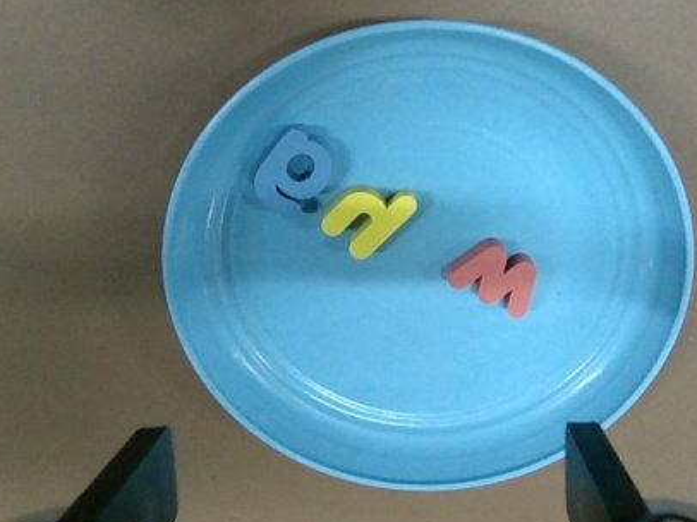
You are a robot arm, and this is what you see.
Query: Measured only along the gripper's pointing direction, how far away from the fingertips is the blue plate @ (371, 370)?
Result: The blue plate: 0.117 meters.
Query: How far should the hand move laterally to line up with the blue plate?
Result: It's 0.007 meters to the left.
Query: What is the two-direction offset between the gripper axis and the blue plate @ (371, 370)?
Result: Shift 0.007 meters to the left and 0.030 meters down.
